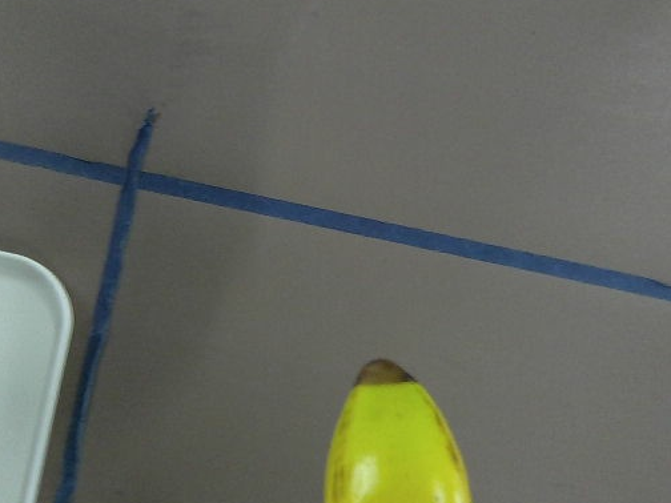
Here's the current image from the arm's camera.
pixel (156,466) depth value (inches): 12.7
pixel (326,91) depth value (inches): 13.5
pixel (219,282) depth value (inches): 13.1
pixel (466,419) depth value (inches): 12.8
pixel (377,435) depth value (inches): 5.6
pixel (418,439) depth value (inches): 5.4
